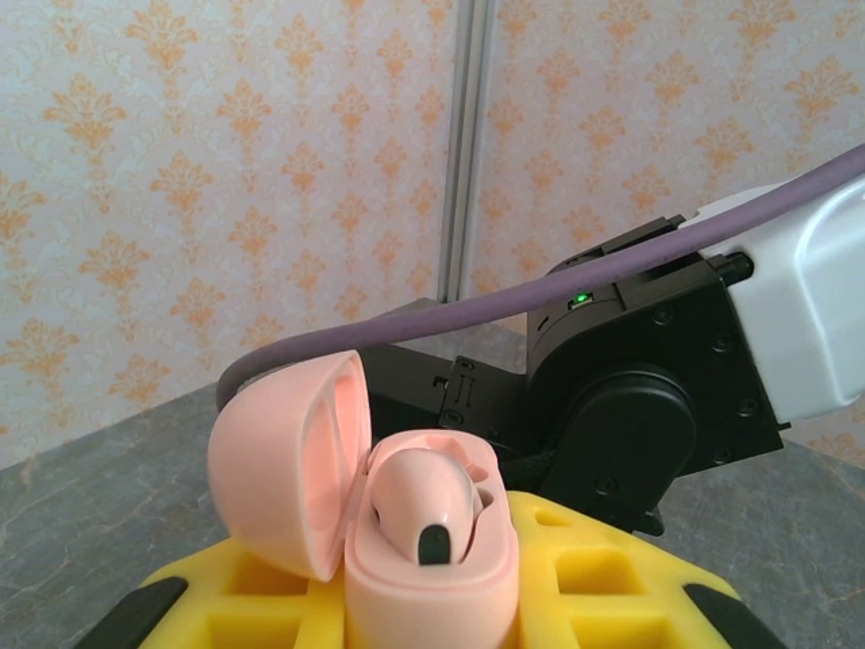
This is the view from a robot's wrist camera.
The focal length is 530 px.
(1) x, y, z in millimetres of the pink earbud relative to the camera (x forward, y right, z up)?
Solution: (58, 0, -19)
